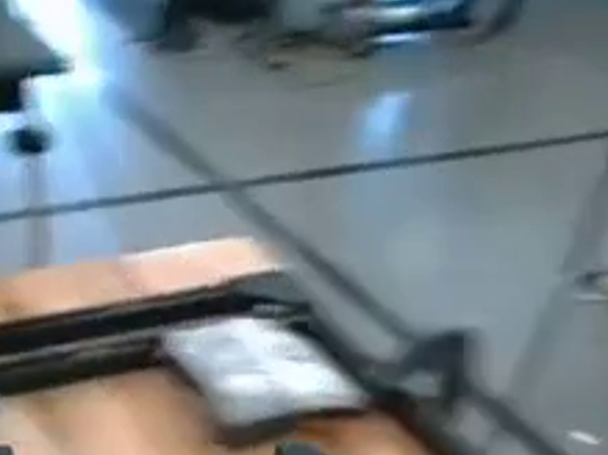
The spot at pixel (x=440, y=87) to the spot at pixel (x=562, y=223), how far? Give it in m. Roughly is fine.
1.4
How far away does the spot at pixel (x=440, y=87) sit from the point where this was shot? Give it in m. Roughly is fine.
4.3
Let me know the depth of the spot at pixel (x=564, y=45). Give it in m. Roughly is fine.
5.1
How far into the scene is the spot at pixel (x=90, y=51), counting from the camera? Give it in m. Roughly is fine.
4.4
